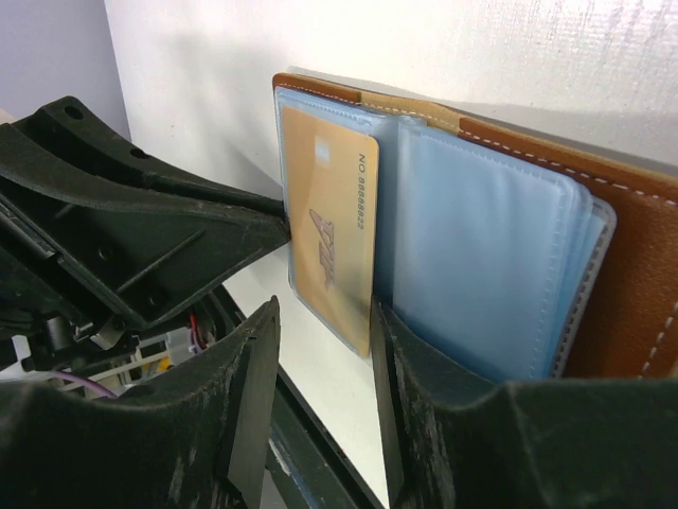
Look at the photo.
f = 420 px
Q: I need to know which of pixel column 7, row 107 and pixel column 433, row 199 is farther from the camera.
A: pixel column 7, row 107
Q: In terms of distance to the camera, which is greater: pixel column 628, row 390 or pixel column 199, row 327?
A: pixel column 199, row 327
Q: Can you tell me which is farther away, pixel column 359, row 62 or pixel column 219, row 157?
A: pixel column 219, row 157
Q: Does pixel column 382, row 21 lie beyond 0.07 m of the camera?
A: yes
Q: Calculate the distance from pixel column 7, row 107 to pixel column 199, row 327. No need to be exact.
A: 0.39 m
